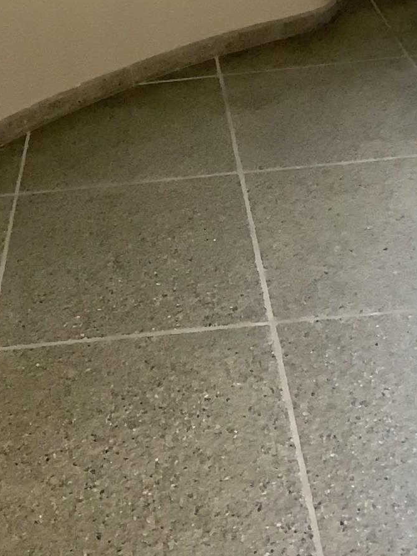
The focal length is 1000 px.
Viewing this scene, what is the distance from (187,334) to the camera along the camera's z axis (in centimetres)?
236

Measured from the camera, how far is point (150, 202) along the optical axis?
2.86m

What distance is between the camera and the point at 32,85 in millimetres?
3274

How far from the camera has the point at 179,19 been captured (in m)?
3.57

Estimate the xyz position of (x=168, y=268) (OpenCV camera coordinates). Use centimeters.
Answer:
(-10, -3, 258)

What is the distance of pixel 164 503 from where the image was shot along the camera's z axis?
1939 mm

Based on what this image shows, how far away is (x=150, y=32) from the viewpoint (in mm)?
3527

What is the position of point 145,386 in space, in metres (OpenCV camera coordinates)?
(-0.14, 0.23, 2.22)

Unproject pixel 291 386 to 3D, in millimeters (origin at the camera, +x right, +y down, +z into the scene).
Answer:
(177, 229, 2184)

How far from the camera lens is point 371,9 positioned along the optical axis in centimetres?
402

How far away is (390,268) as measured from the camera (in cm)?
251

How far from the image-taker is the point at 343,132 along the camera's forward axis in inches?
123
